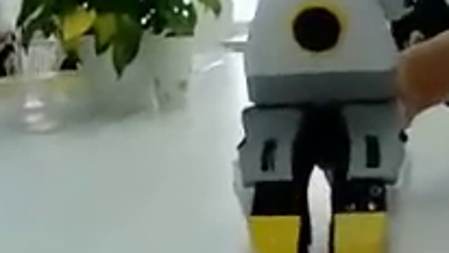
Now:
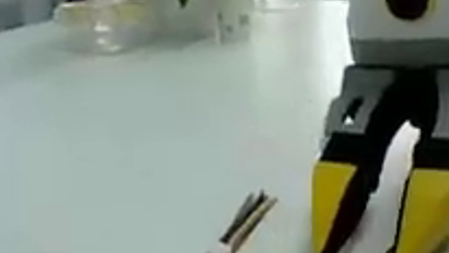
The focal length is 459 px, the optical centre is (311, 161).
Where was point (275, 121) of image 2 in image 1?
hidden
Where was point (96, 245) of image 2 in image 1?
out of view
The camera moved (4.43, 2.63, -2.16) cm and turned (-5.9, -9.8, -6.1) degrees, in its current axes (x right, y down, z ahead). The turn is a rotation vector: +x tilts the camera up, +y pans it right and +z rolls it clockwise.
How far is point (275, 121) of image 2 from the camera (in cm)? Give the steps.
In image 1: hidden, so can't triangulate
Estimated depth ≈ 36.5 cm
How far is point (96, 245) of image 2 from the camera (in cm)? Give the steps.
In image 1: out of view, so can't triangulate
Estimated depth ≈ 19.4 cm
